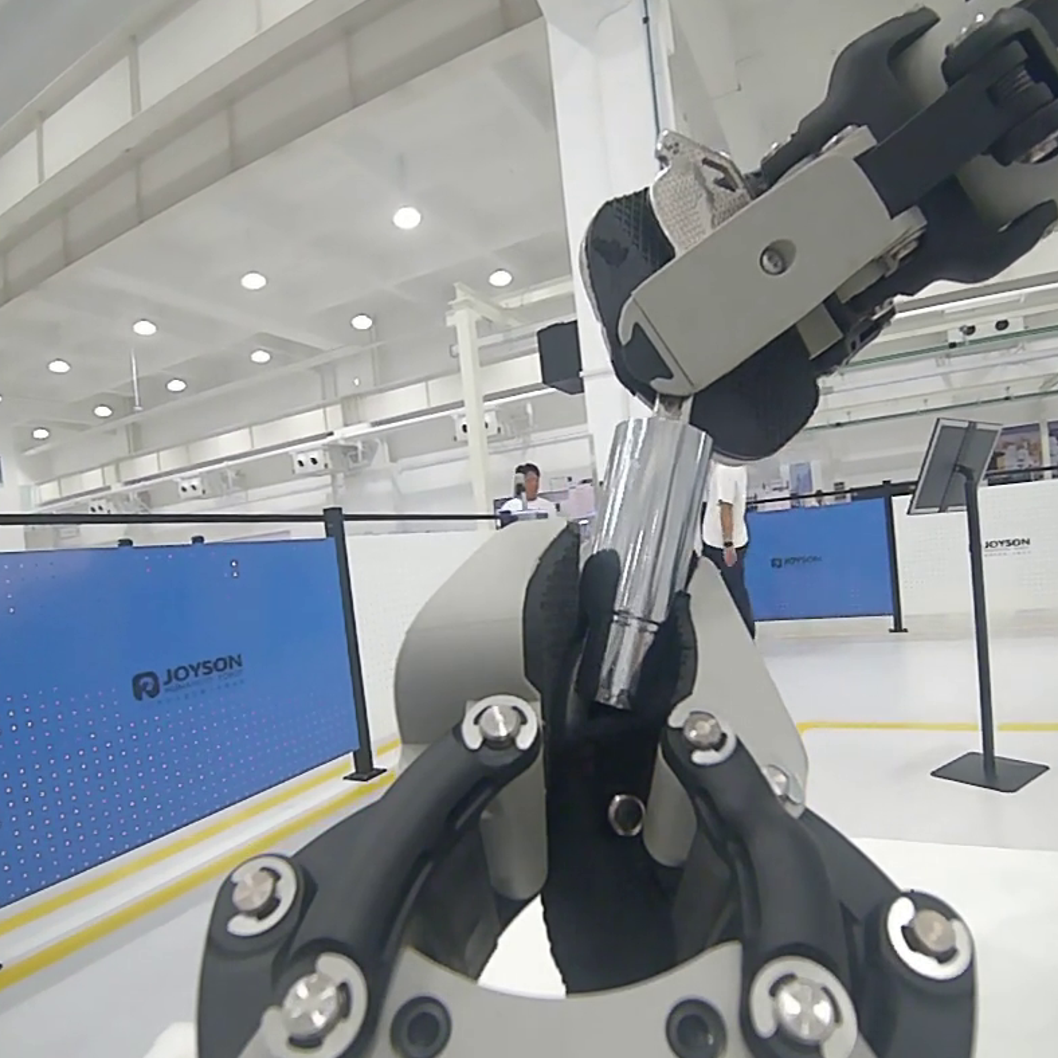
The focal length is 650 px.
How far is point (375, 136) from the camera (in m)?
4.352
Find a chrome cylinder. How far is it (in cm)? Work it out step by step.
Pixel: (659, 461)
Edges: (614, 706), (666, 417)
Span in the image = sqrt((666 - 614)^2 + (706 - 417)^2) = 294 px
Real span ≈ 5.1 cm
Distance = focal length * real span / span in the image = 650 * 5.1 / 294 = 11.3 cm
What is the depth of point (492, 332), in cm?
600.0
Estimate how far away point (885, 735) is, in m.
2.729
